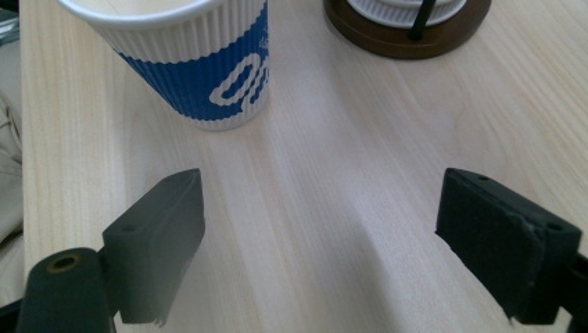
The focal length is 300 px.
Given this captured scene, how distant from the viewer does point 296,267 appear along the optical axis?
14.7 centimetres

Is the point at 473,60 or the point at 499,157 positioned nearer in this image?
the point at 499,157

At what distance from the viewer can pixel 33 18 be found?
8.59 inches

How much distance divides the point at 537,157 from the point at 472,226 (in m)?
0.117

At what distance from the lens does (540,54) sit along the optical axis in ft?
0.607

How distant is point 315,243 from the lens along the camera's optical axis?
0.492 ft

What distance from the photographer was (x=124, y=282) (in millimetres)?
64

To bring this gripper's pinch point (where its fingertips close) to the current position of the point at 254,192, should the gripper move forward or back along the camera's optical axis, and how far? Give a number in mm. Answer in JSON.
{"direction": "forward", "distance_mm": 49}

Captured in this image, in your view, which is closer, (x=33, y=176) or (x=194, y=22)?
(x=194, y=22)

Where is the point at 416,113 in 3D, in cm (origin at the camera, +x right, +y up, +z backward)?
(7.1, 3.1, -17.4)

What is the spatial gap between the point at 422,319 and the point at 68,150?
210 mm

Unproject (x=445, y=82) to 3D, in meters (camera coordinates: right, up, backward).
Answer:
(0.092, 0.050, -0.181)

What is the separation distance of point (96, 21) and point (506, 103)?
202mm

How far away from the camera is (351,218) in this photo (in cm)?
15.4

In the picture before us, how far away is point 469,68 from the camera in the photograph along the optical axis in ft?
0.602

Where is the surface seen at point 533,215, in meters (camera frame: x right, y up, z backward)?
(0.053, -0.011, -0.066)

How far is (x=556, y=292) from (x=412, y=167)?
0.102m

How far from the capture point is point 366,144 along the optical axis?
16.8 centimetres

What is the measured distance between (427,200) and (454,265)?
0.033 metres

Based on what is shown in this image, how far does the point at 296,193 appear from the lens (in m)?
0.160

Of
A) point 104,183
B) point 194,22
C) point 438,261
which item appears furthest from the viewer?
point 104,183

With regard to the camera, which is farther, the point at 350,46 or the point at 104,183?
the point at 350,46

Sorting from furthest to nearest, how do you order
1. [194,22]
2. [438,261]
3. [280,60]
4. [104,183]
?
[280,60], [104,183], [438,261], [194,22]

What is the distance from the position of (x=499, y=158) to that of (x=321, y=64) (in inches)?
4.53

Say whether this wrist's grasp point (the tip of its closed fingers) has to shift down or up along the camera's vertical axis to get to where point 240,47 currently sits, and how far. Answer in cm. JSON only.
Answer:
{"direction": "up", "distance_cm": 5.3}

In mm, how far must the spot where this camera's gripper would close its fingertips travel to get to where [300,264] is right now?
54

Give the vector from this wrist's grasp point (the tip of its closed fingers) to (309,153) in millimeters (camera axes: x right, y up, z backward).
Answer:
(0, 14, -55)
